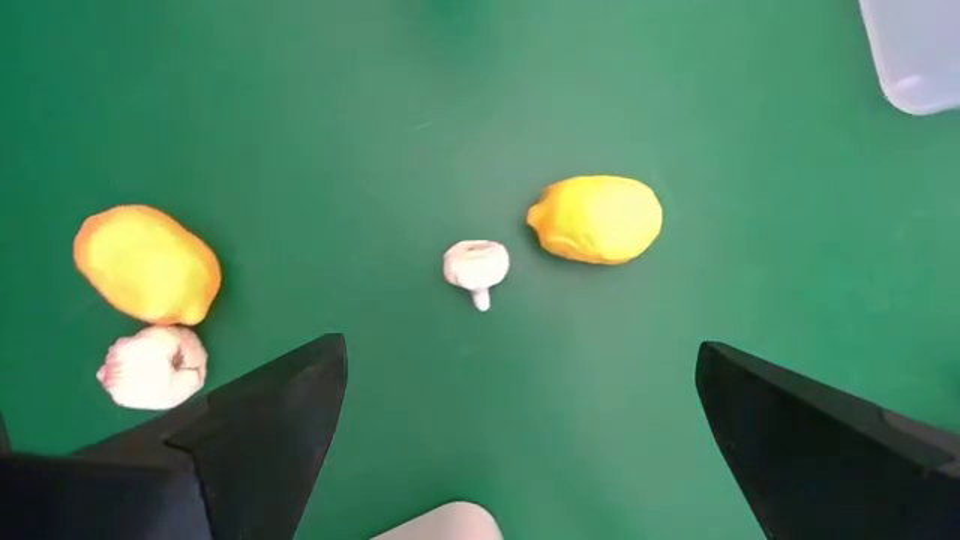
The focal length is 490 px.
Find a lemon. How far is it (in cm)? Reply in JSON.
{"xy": [594, 218], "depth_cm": 24.4}
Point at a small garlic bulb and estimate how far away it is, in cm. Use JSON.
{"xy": [152, 374], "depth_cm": 24.7}
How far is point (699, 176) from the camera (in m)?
0.290
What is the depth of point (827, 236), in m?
0.291
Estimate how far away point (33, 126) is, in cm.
28.6
